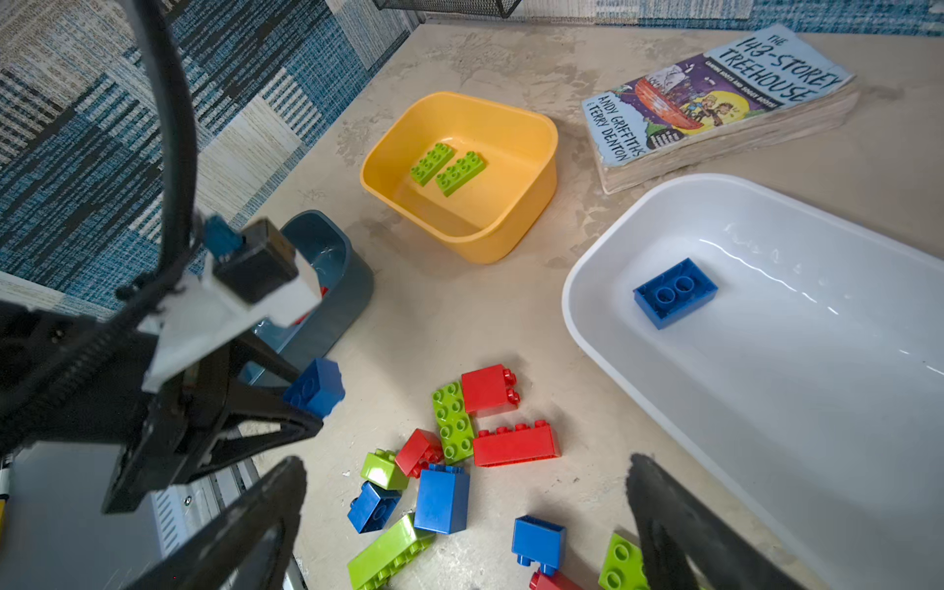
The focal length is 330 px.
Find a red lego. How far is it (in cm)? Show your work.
Pixel: (519, 445)
Edges: (473, 450), (555, 437)
Size in the image = √((555 − 473)² + (450 − 437)²) = 83 px
Actual size ≈ 6.7 cm
Depth = focal length × actual size ÷ size in the image = 330 × 6.7 ÷ 83 = 26.6 cm
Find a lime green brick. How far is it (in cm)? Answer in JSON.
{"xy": [457, 433], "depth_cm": 30.4}
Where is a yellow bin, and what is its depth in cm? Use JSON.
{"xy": [450, 216], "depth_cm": 43.9}
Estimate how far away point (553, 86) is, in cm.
47.1
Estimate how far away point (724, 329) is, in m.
0.264
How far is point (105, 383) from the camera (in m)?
0.162
